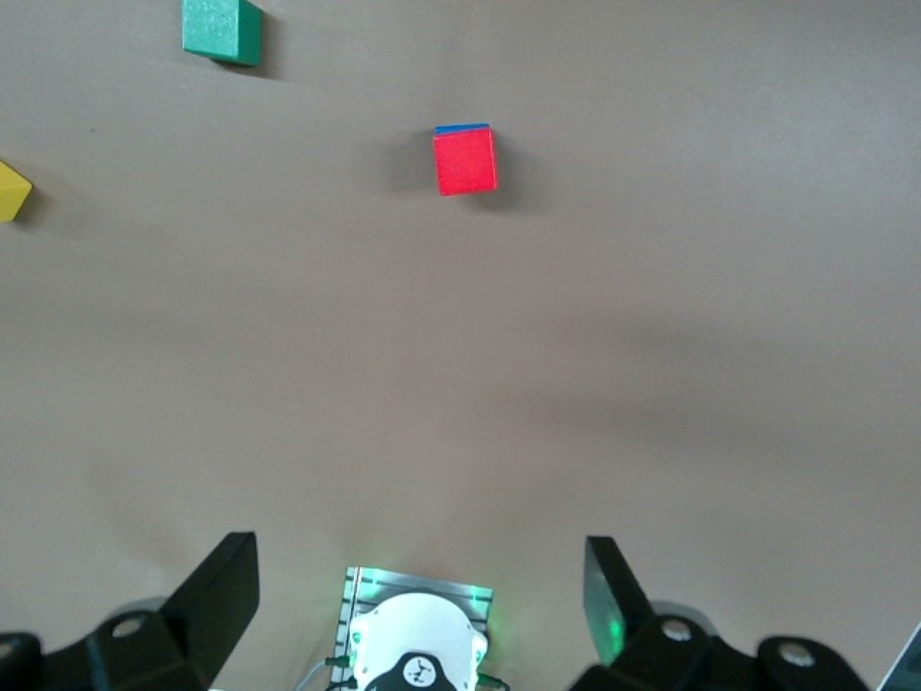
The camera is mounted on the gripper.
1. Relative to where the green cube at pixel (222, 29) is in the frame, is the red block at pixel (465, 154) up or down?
Down
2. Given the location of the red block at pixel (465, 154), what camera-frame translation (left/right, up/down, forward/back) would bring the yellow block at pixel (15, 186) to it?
Right 44.7 cm; up 0.3 cm; back 7.7 cm
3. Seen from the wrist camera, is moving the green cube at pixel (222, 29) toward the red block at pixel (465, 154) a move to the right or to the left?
Right
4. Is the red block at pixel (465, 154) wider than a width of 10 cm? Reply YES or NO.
NO
